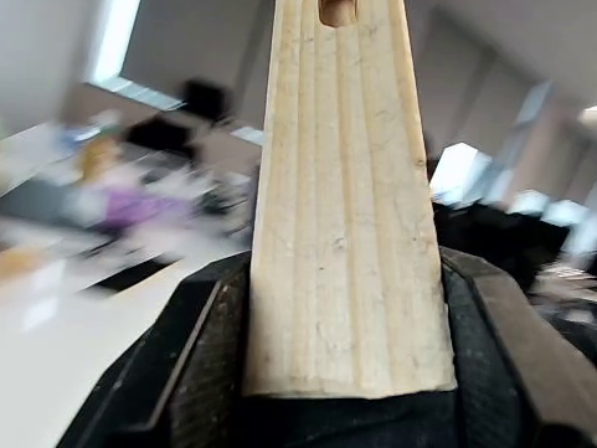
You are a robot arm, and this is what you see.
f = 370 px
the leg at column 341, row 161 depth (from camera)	8.8 centimetres.
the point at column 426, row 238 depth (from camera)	7.8 centimetres.
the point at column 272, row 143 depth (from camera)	9.4 centimetres.
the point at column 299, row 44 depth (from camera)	10.1 centimetres.
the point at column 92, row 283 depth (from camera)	62.2 centimetres.
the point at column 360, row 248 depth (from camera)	7.9 centimetres.
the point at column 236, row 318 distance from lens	7.6 centimetres.
